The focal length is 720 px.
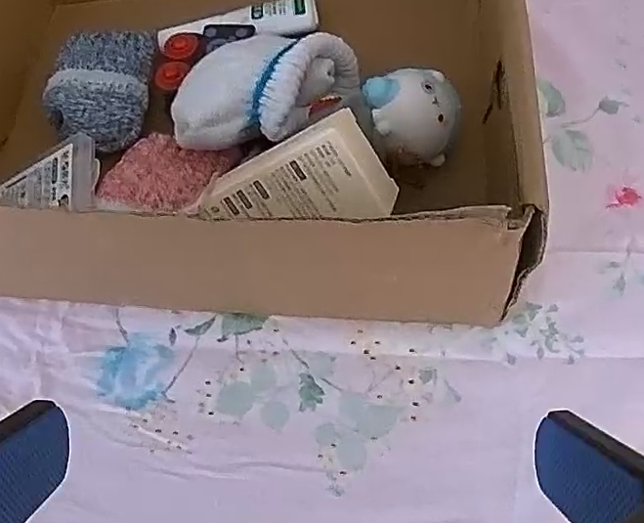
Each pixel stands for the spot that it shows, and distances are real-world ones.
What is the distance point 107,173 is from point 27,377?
0.11m

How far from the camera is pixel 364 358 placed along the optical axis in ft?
1.05

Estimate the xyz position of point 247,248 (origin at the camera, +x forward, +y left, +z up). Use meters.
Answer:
(0.256, 0.026, 0.004)

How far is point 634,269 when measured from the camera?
320 millimetres

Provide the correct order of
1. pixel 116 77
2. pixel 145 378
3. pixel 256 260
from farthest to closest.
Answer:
pixel 116 77 > pixel 145 378 > pixel 256 260

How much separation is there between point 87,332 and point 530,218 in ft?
0.72

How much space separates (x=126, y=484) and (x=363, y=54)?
0.840ft

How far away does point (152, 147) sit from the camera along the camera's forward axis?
1.129 feet

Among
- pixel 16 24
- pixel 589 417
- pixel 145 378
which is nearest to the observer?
pixel 589 417

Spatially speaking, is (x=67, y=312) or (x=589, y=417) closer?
(x=589, y=417)

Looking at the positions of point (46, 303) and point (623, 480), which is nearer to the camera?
point (623, 480)

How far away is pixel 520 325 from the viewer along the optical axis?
0.32 m

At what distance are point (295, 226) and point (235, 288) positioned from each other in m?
0.07

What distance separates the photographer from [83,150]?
0.34 m

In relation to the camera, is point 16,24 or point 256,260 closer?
point 256,260

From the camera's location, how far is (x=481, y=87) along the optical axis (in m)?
0.37

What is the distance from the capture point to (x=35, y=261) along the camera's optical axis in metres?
0.29

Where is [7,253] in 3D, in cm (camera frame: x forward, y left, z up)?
(29.0, 13.4, 0.3)

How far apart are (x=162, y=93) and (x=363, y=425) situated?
8.30 inches

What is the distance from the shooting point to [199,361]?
1.077 ft

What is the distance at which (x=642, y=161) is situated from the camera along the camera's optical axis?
0.34m

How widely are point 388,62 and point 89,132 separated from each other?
0.17 metres

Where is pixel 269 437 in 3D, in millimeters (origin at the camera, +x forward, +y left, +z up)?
(310, 23, -76)
